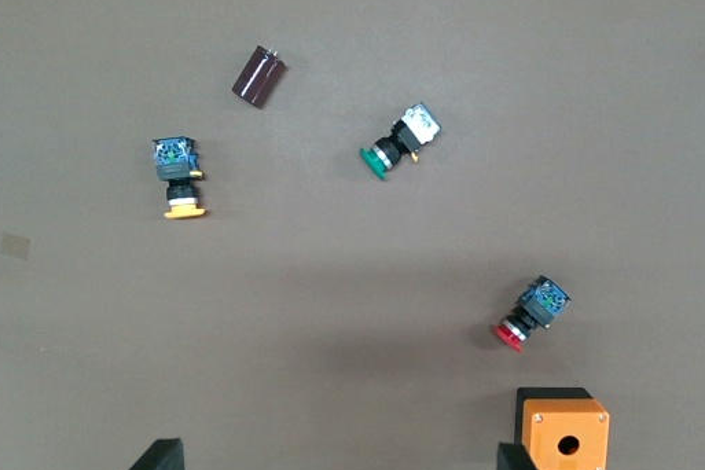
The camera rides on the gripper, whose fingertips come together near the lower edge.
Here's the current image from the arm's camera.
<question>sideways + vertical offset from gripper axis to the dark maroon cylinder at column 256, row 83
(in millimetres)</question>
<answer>To line the gripper up with the dark maroon cylinder at column 256, row 83 in its own frame, it should move 105 mm to the left and 189 mm up.</answer>
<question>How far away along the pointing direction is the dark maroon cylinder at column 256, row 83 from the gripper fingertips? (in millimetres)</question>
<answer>Along where the gripper points, the separation between its tips and the dark maroon cylinder at column 256, row 83 is 372 mm.</answer>
